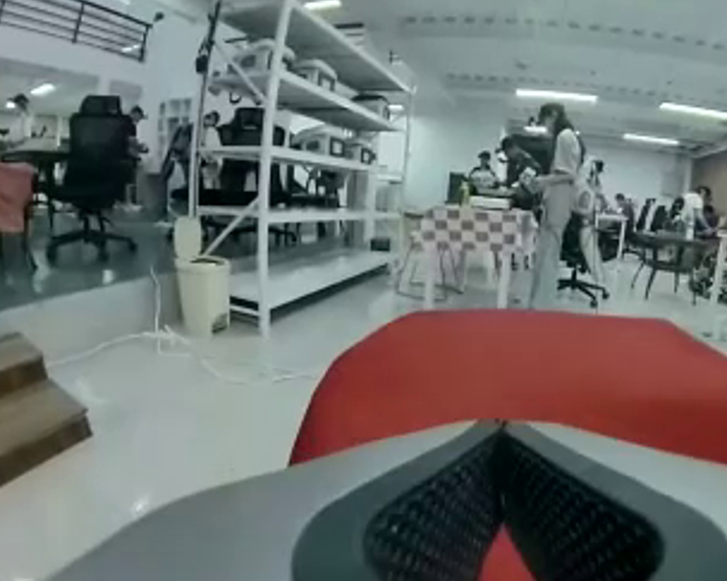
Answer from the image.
[request] Which is more close to camera, point (245,182) or point (584,323)?
A: point (245,182) B: point (584,323)
[reply] B
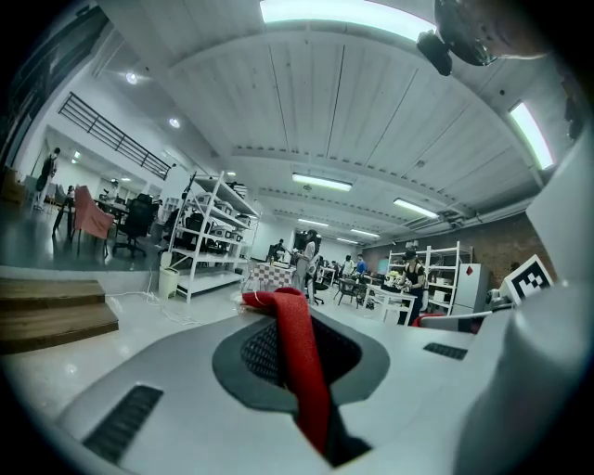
[request] Which is more close to camera, point (323,107) or point (177,180)?
A: point (323,107) B: point (177,180)
[reply] A
